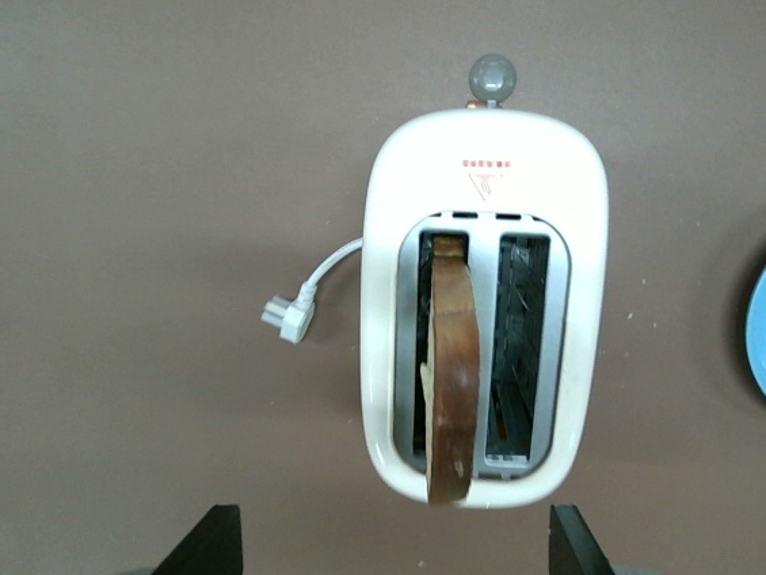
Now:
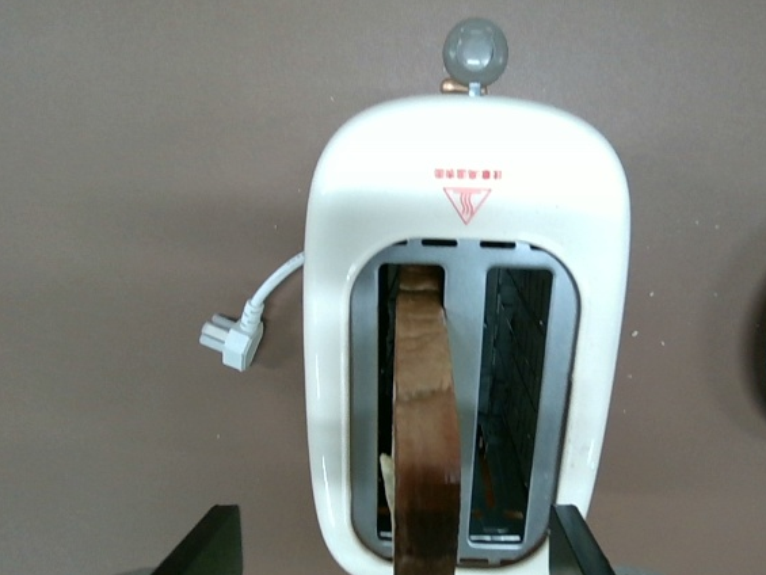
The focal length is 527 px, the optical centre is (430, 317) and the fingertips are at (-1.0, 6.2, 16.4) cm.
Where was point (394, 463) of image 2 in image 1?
[434, 354]
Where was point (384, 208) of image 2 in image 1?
[424, 189]
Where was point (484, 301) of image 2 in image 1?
[498, 263]
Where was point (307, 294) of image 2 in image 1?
[366, 251]
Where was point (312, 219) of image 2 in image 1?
[371, 197]
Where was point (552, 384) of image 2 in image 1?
[550, 327]
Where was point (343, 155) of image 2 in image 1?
[394, 153]
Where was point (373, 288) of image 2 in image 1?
[415, 250]
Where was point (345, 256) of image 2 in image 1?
[395, 223]
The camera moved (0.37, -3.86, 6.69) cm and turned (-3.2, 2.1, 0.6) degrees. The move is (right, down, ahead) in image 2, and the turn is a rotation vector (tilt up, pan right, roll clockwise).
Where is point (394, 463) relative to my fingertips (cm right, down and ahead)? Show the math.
Same point in image 1: (434, 354)
Lens distortion: small
Without the rotation = (434, 354) rotated by (3.2, -2.1, -0.6) degrees = (415, 325)
Disparity in y = 325 - 463 = -138 px
Pixels from centre = 325 - 317 = 8 px
Depth = (focal length * move down - pixels from centre * move ahead) / disparity = (527 * (-3.86) - 8 * 6.69) / (-138) = (-2034.22 - 53.52) / (-138) = -2087.74 / (-138) = 15.1 cm
Right of the camera = (x - centre x) * depth / focal length = (394 - 430) * 15.1 / 527 = -1.0 cm
Down from the camera = (y - centre y) * depth / focal length = (463 - 317) * 15.1 / 527 = 4.2 cm
From the fingertips = (right, down, depth) - fingertips = (-1.0, 4.2, 15.1) - (-1.0, 6.2, 16.4) = (0.0, -2.0, -1.3) cm
Would closing now pinch that exact spot? no
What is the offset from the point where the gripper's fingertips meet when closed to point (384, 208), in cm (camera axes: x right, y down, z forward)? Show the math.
Same point in image 1: (424, 189)
Lens distortion: small
Without the rotation = (424, 189) rotated by (3.2, -2.1, -0.6) degrees = (403, 157)
Disparity in y = 157 - 208 = -51 px
Pixels from centre = 157 - 317 = -160 px
Depth = (focal length * move down - pixels from centre * move ahead) / disparity = (527 * (-3.86) - (-160) * 6.69) / (-51) = (-2034.22 - (-1070.4)) / (-51) = -963.82 / (-51) = 18.9 cm
Right of the camera = (x - centre x) * depth / focal length = (384 - 430) * 18.9 / 527 = -1.6 cm
Down from the camera = (y - centre y) * depth / focal length = (208 - 317) * 18.9 / 527 = -3.9 cm
From the fingertips = (right, down, depth) - fingertips = (-1.6, -3.9, 18.9) - (-1.0, 6.2, 16.4) = (-0.6, -10.1, 2.5) cm
Would closing now pinch that exact spot? no
